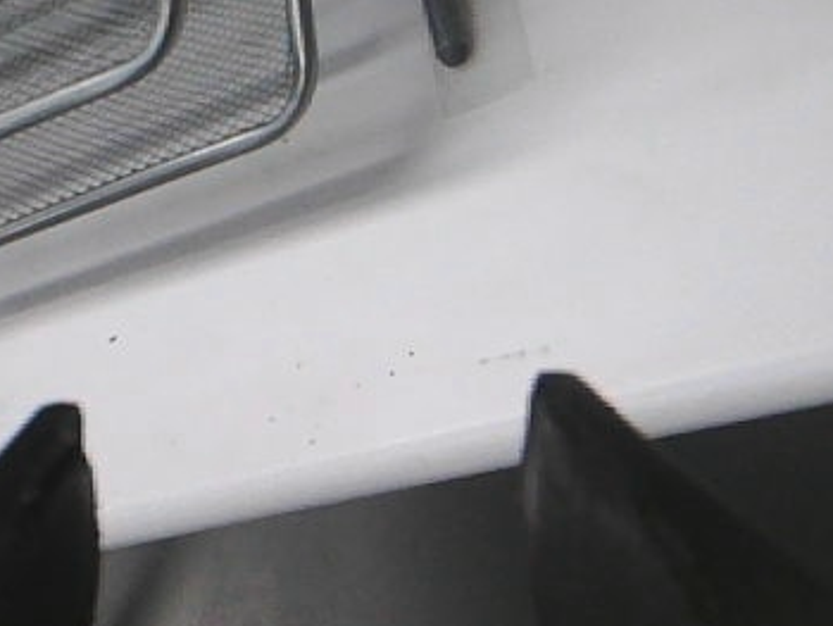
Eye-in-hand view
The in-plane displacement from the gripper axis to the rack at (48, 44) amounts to 10.0 cm to the left and 4.7 cm down.
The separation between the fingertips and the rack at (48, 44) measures 36.1 cm.
